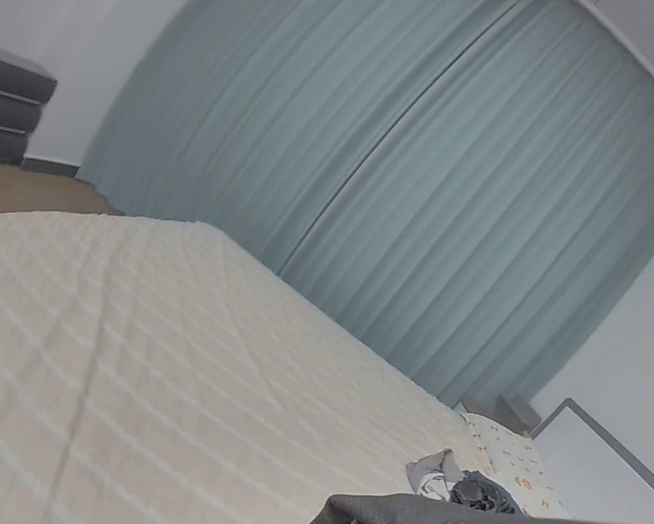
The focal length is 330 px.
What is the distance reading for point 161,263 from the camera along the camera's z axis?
37.44 inches

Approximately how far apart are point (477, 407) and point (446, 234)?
1.051 meters

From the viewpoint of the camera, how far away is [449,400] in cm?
181.0

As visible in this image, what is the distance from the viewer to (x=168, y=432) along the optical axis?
459 millimetres

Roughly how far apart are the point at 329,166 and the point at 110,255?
4.276 feet

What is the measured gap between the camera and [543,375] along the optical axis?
5.589ft

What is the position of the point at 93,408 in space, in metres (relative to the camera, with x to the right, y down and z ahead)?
(-0.344, 0.185, 0.411)

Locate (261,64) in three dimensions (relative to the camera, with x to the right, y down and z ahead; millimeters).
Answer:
(-411, -1167, 1924)

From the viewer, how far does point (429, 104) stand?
1.773 metres

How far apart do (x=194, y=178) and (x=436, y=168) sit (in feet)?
4.546

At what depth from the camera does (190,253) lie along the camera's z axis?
3.795ft

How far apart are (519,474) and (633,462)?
0.492m

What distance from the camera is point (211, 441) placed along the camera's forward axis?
493 mm

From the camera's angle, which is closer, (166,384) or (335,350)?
(166,384)

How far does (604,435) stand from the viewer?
3.311 ft

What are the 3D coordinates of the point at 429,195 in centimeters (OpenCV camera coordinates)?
(54.3, -37.4, 179.3)

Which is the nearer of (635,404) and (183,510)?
(183,510)

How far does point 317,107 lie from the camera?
1.875 m

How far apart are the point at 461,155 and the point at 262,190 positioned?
1.107 metres

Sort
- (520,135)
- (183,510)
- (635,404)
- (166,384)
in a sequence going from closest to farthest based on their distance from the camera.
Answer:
(183,510)
(166,384)
(635,404)
(520,135)

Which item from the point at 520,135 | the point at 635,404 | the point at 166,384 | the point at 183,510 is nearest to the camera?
the point at 183,510

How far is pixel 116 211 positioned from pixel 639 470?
3083mm

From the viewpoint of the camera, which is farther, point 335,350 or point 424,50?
point 424,50
